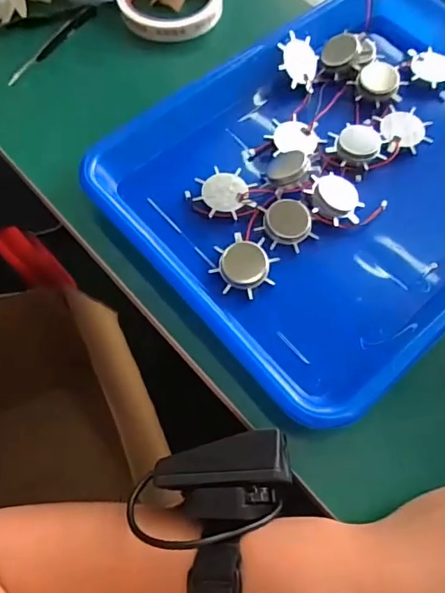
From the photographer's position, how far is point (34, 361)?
1.036m

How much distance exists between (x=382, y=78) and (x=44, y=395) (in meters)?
0.984

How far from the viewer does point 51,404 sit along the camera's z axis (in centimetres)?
109.4

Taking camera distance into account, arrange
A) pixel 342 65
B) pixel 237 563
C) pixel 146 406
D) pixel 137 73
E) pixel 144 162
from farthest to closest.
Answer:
pixel 146 406, pixel 137 73, pixel 342 65, pixel 144 162, pixel 237 563

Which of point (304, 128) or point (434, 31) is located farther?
point (434, 31)

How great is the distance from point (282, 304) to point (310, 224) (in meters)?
0.060

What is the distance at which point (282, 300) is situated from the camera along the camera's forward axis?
1.000 feet

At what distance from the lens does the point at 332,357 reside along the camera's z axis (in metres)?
0.291

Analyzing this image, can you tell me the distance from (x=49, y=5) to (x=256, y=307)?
34.6 cm

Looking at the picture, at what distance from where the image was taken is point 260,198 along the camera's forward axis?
0.326 m

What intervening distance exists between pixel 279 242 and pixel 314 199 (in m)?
0.040

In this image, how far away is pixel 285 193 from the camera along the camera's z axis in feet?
1.067

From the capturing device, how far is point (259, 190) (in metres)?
0.329

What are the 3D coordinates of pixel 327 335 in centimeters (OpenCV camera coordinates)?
(6.7, 2.5, 29.7)

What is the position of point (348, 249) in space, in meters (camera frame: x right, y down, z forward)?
(0.087, -0.032, 0.321)

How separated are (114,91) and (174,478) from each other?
1.234ft

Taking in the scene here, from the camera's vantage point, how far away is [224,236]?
1.083ft

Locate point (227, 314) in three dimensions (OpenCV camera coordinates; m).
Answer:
(0.003, 0.012, 0.300)

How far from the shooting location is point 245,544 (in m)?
0.225

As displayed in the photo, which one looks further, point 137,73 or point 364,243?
point 137,73

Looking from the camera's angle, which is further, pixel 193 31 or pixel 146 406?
pixel 146 406

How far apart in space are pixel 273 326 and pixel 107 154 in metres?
0.167

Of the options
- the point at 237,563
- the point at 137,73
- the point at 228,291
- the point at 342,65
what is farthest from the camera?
the point at 137,73
